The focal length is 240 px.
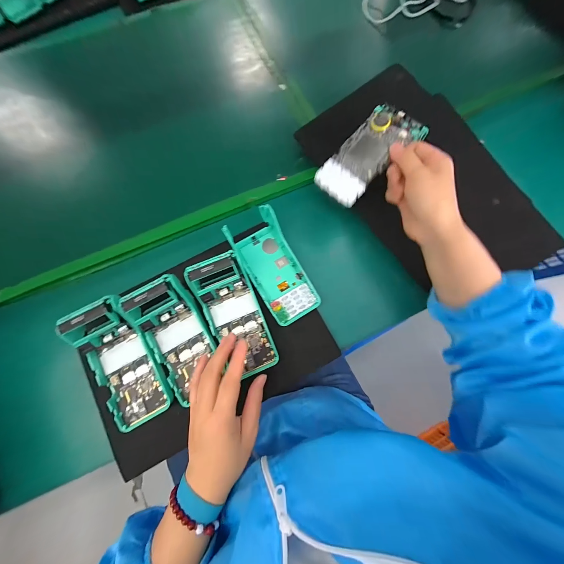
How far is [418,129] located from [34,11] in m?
0.80

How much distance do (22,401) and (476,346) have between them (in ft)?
2.17

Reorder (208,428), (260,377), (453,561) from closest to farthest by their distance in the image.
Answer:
(453,561) → (208,428) → (260,377)

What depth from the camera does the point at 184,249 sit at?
410mm

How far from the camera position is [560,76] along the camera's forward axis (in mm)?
498

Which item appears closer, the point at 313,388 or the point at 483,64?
the point at 313,388

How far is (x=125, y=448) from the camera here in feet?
1.07

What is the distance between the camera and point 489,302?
0.28 m

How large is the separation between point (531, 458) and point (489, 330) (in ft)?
0.45

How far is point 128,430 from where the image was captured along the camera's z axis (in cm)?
32.2

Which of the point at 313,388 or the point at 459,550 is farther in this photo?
the point at 313,388

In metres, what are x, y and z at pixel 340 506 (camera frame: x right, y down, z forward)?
(0.050, 0.192, 0.206)

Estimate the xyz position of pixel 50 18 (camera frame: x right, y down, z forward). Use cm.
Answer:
(-49.8, -56.8, 51.8)

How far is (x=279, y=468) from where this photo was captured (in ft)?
0.81

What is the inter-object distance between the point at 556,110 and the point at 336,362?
2.372ft

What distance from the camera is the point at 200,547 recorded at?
27.0 cm

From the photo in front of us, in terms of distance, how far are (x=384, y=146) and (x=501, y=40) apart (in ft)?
1.96

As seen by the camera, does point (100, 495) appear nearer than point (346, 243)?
No

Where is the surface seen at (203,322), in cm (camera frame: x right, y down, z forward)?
(-11.3, 5.9, 34.7)

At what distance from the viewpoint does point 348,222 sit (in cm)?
44.0

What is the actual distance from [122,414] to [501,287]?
20.03 inches

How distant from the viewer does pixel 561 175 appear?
535mm

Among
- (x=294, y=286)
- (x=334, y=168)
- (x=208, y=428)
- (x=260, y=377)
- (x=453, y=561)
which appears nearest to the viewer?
(x=453, y=561)
